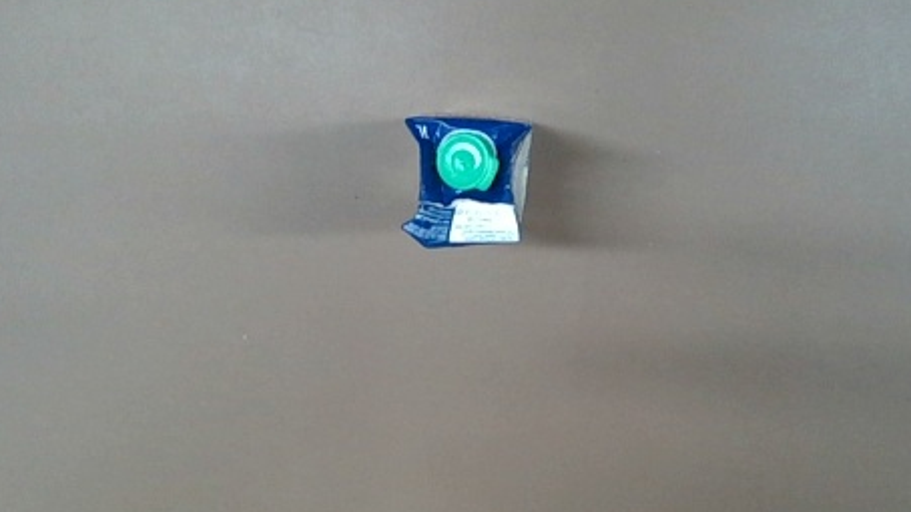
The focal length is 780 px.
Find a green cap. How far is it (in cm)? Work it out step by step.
Pixel: (464, 153)
Edges: (464, 128), (469, 189)
Size in pixels = sqrt((469 - 464)**2 + (189 - 128)**2) = 61 px
Real size ~ 3.2 cm
Depth = focal length * real size / size in pixels = 780 * 3.2 / 61 = 40.9 cm
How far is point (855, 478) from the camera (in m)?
0.67
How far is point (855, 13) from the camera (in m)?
0.58
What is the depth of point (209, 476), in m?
0.70
